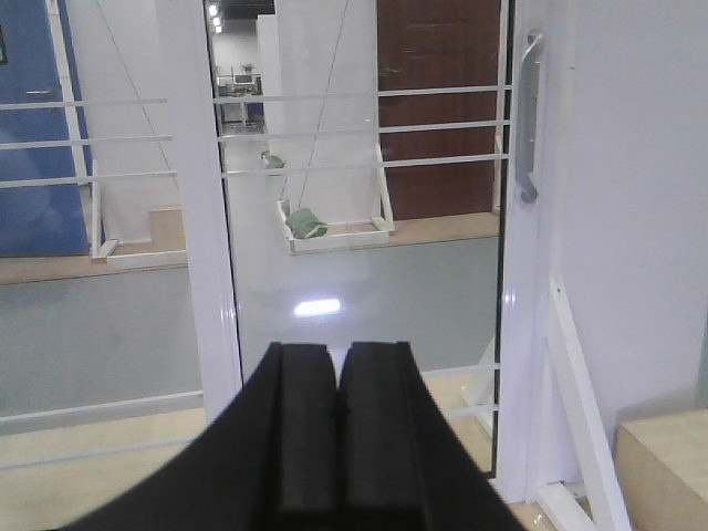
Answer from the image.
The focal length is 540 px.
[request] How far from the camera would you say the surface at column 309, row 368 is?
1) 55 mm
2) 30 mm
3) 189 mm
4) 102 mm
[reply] 4
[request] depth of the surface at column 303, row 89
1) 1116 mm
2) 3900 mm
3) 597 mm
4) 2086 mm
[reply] 1
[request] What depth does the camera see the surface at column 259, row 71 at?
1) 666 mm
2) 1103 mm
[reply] 2
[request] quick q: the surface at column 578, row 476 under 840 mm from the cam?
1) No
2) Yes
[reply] 1
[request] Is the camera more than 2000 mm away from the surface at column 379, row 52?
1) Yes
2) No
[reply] 2
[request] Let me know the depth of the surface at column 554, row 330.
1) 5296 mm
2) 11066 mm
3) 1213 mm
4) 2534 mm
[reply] 3
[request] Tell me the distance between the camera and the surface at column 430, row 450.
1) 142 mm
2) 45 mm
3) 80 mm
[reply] 3
